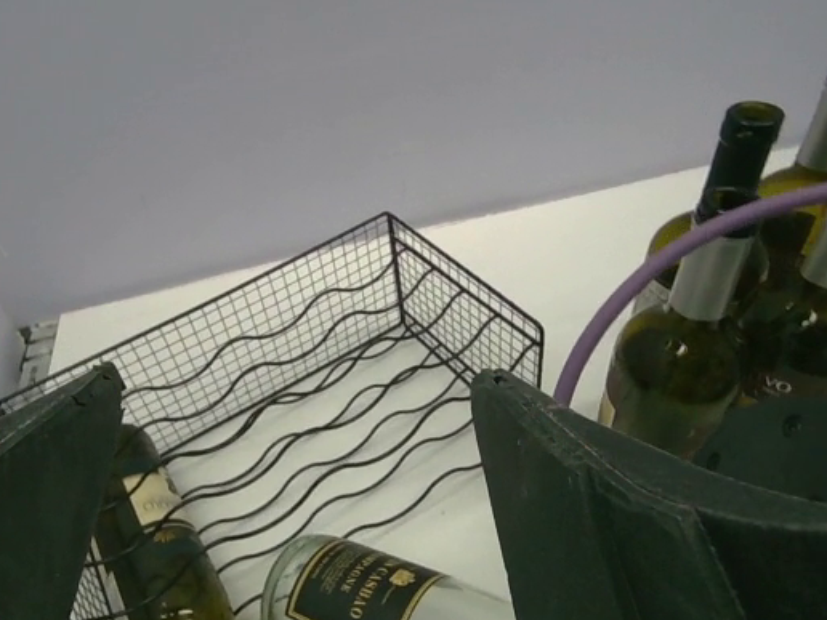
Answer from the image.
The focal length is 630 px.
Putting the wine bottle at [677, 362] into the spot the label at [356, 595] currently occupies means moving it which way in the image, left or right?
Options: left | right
left
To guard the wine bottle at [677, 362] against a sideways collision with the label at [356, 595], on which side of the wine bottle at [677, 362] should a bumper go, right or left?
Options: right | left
left
